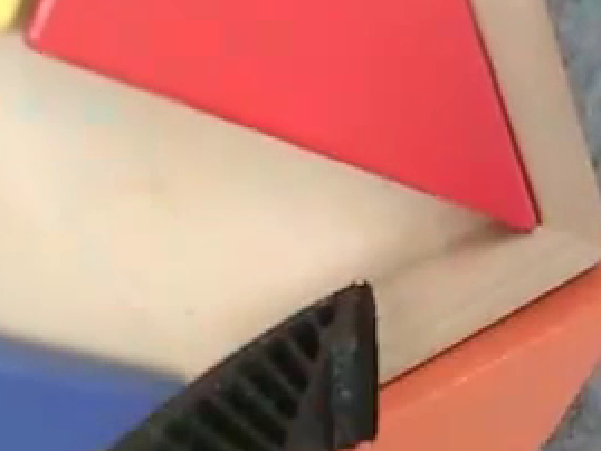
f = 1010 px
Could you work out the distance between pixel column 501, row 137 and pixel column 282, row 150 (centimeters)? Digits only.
3.2
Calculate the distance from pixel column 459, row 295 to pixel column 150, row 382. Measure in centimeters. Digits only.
4.7
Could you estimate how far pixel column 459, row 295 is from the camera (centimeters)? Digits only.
15.6
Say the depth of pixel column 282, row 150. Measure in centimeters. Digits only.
14.5
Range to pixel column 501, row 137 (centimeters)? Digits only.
14.7
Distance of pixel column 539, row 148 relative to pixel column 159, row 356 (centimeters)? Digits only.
6.3
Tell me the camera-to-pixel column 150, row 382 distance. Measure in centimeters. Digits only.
14.6
